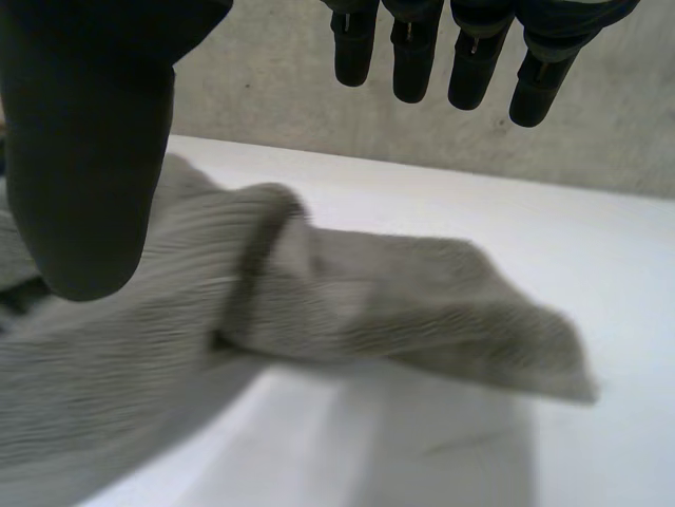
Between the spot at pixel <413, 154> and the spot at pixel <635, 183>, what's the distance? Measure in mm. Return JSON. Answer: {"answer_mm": 300}
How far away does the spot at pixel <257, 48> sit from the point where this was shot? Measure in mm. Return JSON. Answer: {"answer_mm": 669}
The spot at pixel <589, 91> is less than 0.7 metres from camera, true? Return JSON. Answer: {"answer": true}
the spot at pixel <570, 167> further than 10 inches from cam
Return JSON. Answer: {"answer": true}
